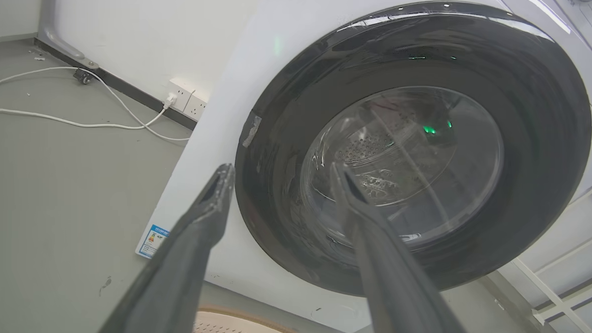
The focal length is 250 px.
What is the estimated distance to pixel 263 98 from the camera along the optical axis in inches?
11.61

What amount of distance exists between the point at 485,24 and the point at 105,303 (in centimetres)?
74.3

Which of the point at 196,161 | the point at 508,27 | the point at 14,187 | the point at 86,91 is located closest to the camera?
the point at 508,27

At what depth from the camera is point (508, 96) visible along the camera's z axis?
0.298 metres

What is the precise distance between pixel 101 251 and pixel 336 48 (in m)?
0.627

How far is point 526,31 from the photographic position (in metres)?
0.260

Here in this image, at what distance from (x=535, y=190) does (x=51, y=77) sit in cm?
135.7

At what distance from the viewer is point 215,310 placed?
42.5cm

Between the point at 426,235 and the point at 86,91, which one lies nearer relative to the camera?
the point at 426,235

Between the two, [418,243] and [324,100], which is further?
[418,243]

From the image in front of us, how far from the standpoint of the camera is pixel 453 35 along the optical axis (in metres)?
0.262

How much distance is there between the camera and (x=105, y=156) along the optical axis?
0.707 m

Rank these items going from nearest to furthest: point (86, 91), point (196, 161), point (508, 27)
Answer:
point (508, 27)
point (196, 161)
point (86, 91)

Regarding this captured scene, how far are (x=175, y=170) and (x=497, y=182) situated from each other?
1.644ft

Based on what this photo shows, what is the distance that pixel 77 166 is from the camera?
2.076 ft

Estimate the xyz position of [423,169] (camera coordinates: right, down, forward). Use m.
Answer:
(0.224, 0.006, 0.437)

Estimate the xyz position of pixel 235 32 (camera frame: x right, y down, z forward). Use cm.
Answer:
(-20.7, -46.0, 80.9)

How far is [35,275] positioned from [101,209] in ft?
0.618

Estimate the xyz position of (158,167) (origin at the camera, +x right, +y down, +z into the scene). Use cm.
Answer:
(-45.6, 0.3, 79.6)

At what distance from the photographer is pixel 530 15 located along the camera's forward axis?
29.0 centimetres

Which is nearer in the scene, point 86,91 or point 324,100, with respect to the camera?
point 324,100

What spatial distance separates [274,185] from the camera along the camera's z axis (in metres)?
0.378

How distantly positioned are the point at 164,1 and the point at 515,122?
3.211 ft
